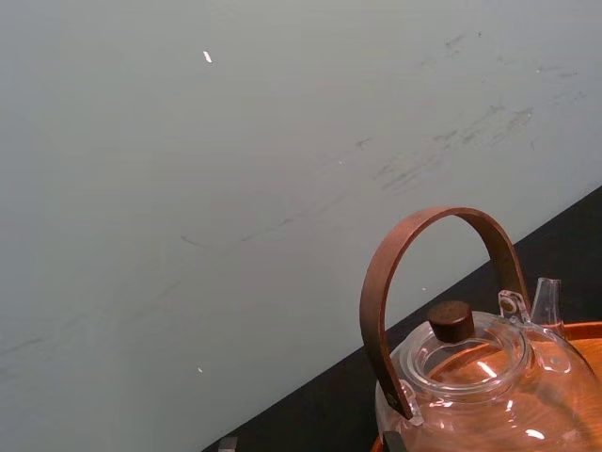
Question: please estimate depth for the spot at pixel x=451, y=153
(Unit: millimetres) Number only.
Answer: 432

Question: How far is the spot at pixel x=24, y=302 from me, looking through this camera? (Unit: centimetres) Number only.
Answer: 35.4

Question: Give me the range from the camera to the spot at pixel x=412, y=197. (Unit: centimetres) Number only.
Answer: 43.0

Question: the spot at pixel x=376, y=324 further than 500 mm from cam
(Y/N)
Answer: N.

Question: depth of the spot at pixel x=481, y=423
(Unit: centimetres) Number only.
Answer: 19.5

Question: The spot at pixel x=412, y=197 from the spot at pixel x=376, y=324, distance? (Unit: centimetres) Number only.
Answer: 25.9

